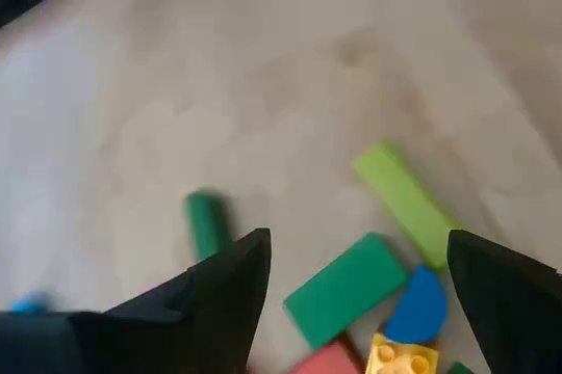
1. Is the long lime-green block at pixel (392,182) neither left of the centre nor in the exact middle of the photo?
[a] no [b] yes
[b]
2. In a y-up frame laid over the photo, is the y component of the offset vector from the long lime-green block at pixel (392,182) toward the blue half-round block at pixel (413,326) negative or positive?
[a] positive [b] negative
[b]
